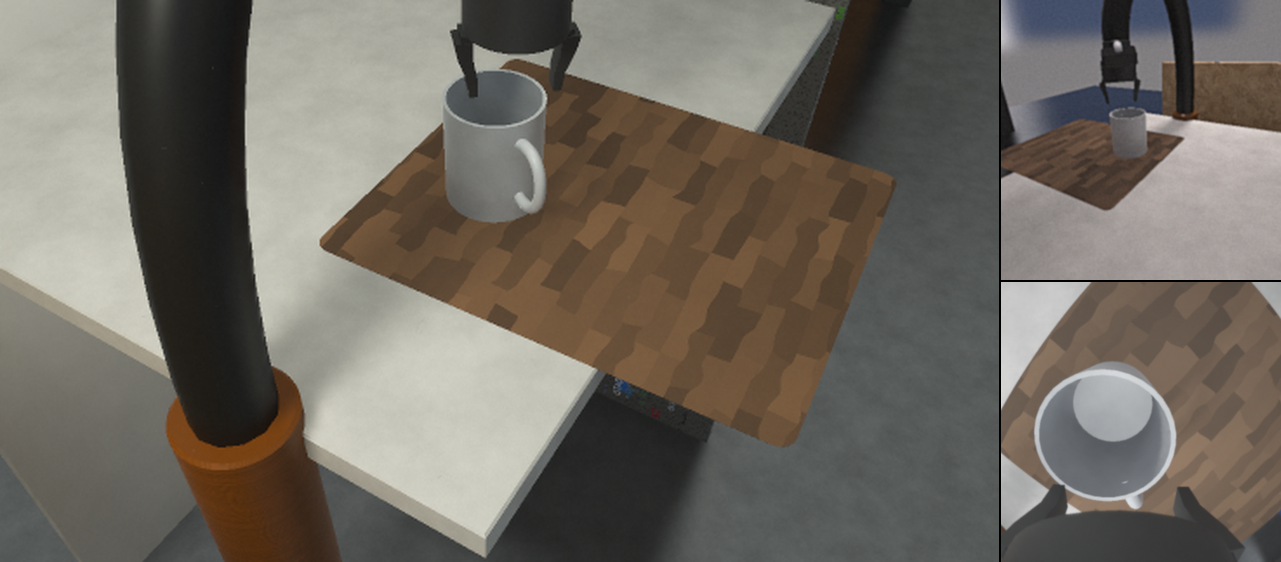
- Please verify whether the lens is less than 140 millimetres from the point at (1206, 389). Return a boolean.
- false
- Please verify whether the lens is less than 100 millimetres from the mug @ (1106, 433). Return a boolean.
- false
- Please verify whether the lens is less than 160 millimetres from the point at (1145, 509). Return a boolean.
- false
- Please verify whether the lens is less than 100 millimetres from the point at (1239, 494). Return a boolean.
- false
- Please verify whether the lens is less than 400 millimetres from the point at (1254, 284). Return a boolean.
- true
